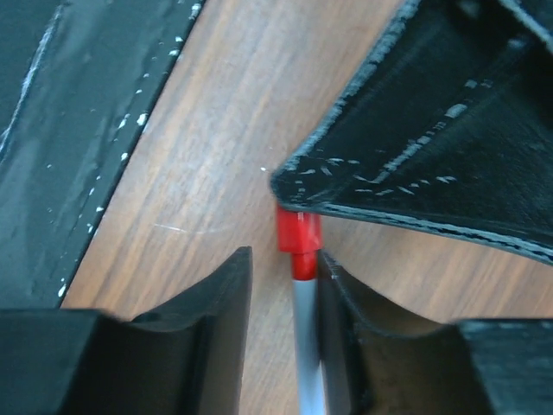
**Question:** The spot at column 426, row 18 and the spot at column 32, row 94: which one is nearer to the camera?
**Answer:** The spot at column 426, row 18 is nearer.

**Question:** Please identify which of the spot at column 540, row 207 and the spot at column 343, row 259 is nearest the camera.
**Answer:** That's the spot at column 540, row 207.

**Question:** The spot at column 357, row 391 or the spot at column 228, row 347, farther from camera?
**Answer:** Looks like the spot at column 228, row 347.

**Question:** How far does the spot at column 459, row 144 lie from the point of view of this shot?
**Answer:** Depth: 3.2 inches.

**Question:** What's the 3D distance the spot at column 540, row 207 to the spot at column 343, row 259?
**Answer:** Around 5.5 inches, point to point.

